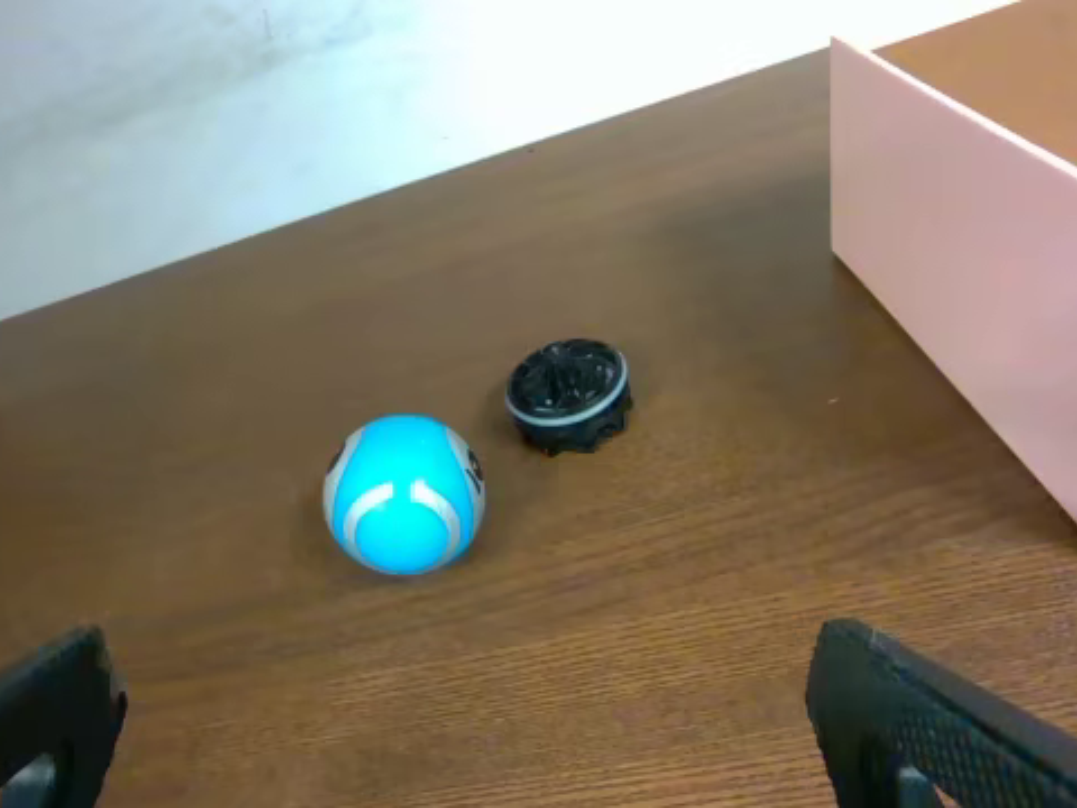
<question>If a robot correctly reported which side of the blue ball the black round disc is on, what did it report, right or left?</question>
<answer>Right</answer>
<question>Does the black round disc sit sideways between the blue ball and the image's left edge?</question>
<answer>No</answer>
